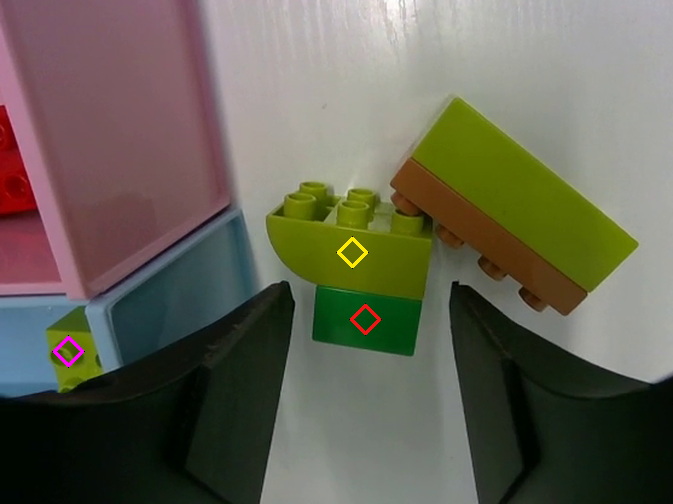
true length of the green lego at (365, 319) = 3 centimeters
